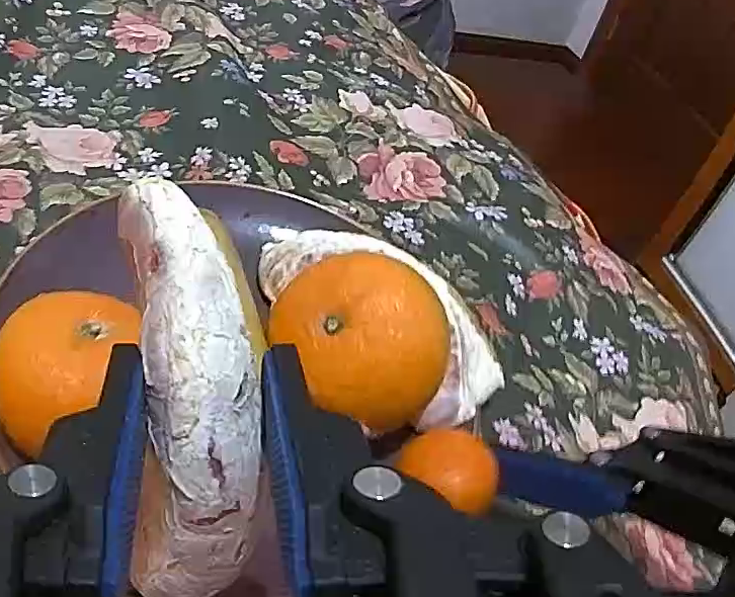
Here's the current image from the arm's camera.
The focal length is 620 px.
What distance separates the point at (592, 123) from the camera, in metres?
about 2.074 metres
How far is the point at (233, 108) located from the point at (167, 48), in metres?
about 0.095 metres
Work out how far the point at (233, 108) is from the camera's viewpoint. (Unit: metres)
about 0.358 metres
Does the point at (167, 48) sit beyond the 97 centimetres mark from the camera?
no
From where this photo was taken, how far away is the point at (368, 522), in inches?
about 3.2 inches
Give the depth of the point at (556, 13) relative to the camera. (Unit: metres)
about 2.098 metres
